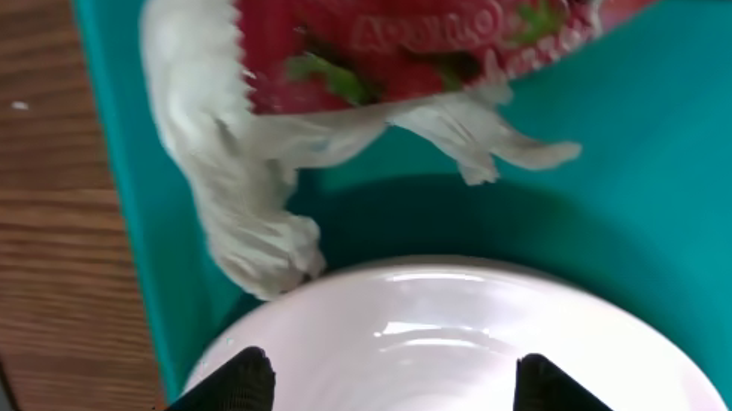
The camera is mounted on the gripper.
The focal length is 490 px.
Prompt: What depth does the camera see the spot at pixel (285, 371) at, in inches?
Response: The depth is 6.4 inches.

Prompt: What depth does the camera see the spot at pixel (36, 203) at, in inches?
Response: The depth is 6.7 inches.

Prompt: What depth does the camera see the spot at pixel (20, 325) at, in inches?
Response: The depth is 7.7 inches.

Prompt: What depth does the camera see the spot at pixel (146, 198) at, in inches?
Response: The depth is 5.8 inches.

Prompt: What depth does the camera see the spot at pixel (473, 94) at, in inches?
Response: The depth is 4.2 inches.

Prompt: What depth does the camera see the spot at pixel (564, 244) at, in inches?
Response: The depth is 5.6 inches.

